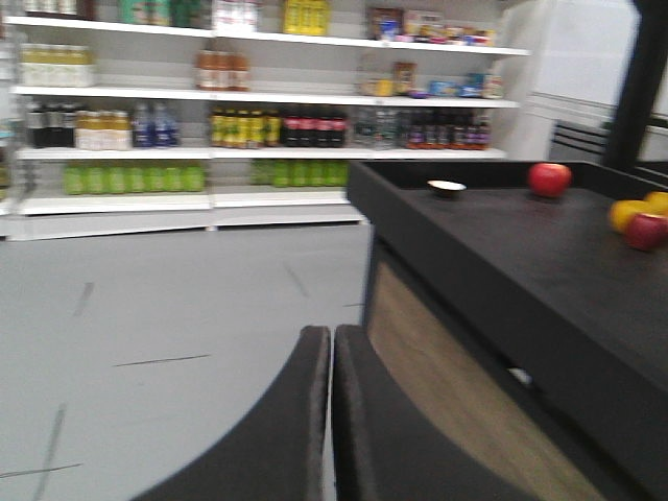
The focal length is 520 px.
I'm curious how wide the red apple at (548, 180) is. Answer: Somewhere near 0.10 m.
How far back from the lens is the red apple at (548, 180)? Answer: It's roughly 1.30 m from the lens.
